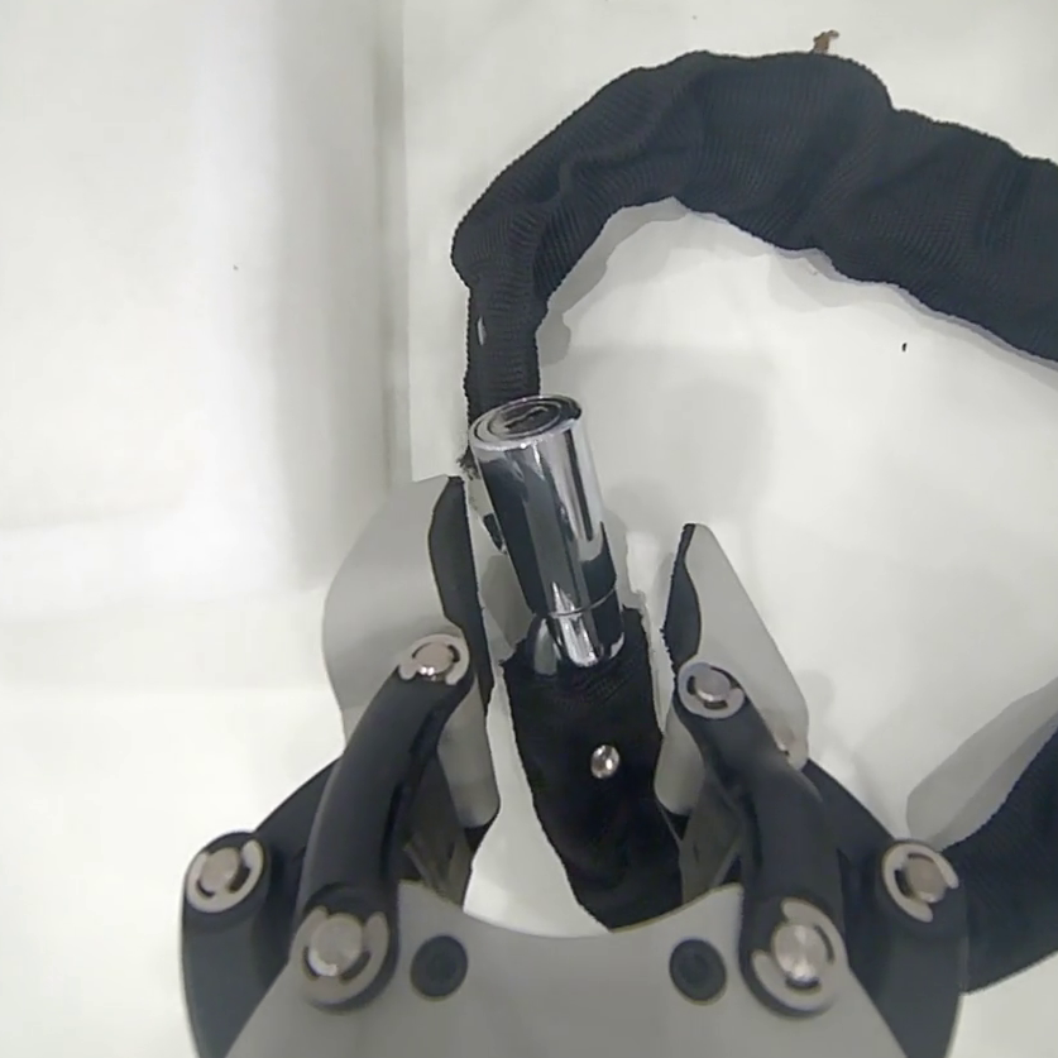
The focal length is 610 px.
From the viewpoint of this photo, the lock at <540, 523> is 96 millimeters away.
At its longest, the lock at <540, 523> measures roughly 49 millimeters.
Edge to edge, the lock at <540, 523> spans 17 millimeters.
